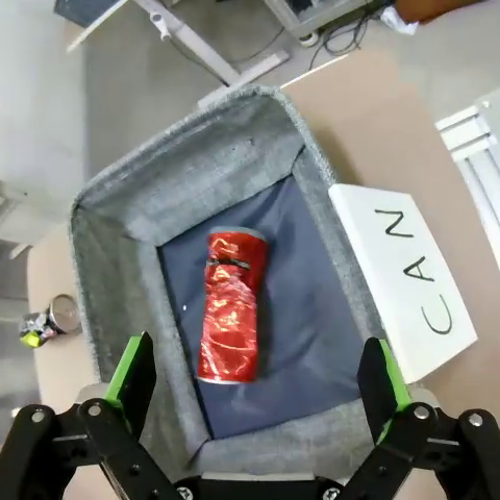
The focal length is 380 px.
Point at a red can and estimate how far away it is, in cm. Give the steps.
Position in the image: (234, 304)
Opposite edges: (225, 383), (239, 231)
Size in the image = √((239 − 225)² + (383 − 231)²) = 153 px
Real size ≈ 14.1 cm
Distance from the camera = focal length × real size ÷ size in the image = 380 × 14.1 ÷ 153 = 35.0 cm
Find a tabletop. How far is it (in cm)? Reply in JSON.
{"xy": [377, 115], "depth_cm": 34.0}
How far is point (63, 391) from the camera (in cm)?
53.3
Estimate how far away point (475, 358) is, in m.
0.259
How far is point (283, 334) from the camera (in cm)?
33.7
